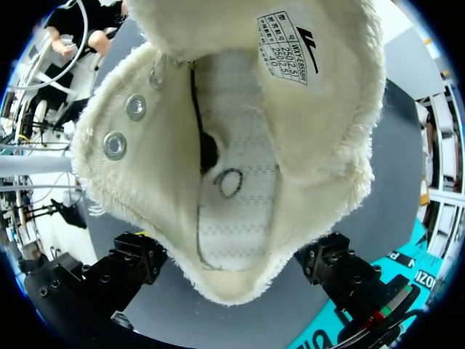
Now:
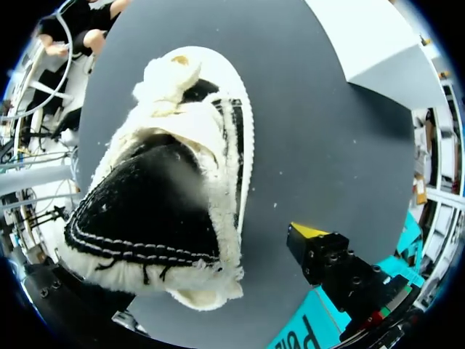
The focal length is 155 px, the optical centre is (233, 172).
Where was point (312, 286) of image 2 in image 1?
hidden
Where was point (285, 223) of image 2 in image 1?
hidden
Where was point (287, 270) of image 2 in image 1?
hidden
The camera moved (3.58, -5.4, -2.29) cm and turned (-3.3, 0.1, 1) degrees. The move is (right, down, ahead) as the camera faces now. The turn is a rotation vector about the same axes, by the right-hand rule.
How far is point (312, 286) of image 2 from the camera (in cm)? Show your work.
Same point in image 1: hidden, so can't triangulate
Depth by eye ≈ 17.0 cm
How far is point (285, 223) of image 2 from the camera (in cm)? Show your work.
Same point in image 1: hidden, so can't triangulate
Depth by eye ≈ 15.6 cm
